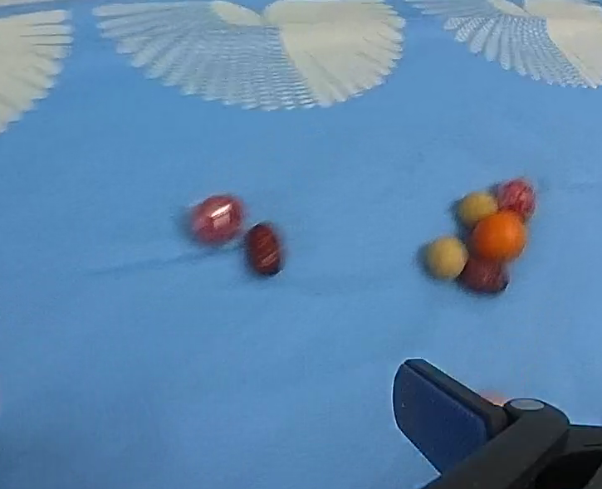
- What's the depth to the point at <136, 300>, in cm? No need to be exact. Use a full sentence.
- Along the camera's viewing axis, the point at <136, 300> is 35cm out.
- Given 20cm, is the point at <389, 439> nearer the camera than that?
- no
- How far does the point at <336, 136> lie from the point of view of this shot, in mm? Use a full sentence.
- In camera coordinates, the point at <336, 136> has a depth of 457mm.
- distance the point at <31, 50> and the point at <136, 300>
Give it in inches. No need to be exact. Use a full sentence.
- Between the point at <31, 50> and the point at <136, 300>, the distance is 10in.
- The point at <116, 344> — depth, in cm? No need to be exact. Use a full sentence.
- From where the picture was taken, the point at <116, 344> is about 33cm away.
